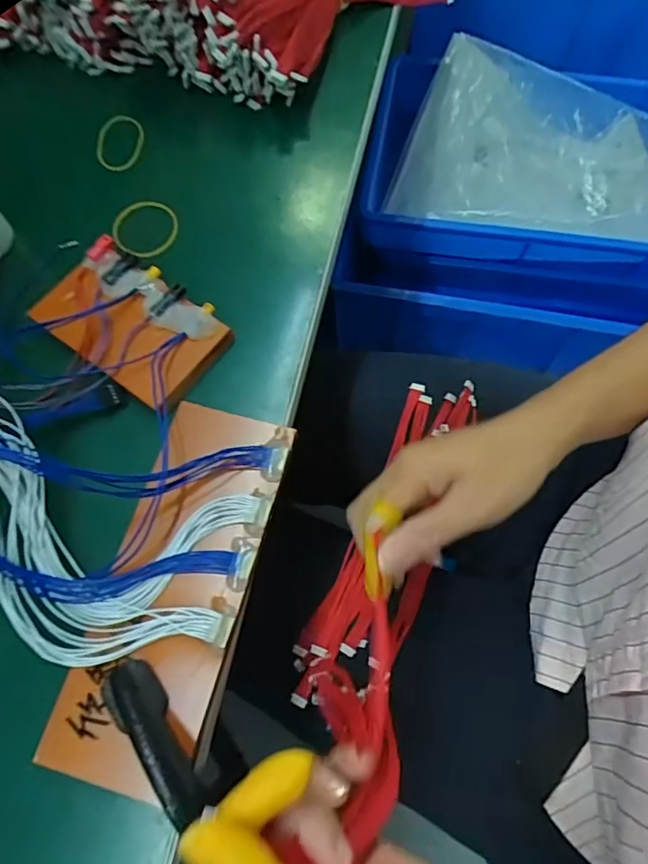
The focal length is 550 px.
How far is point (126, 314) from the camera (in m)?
0.347
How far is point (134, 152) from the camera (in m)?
0.433
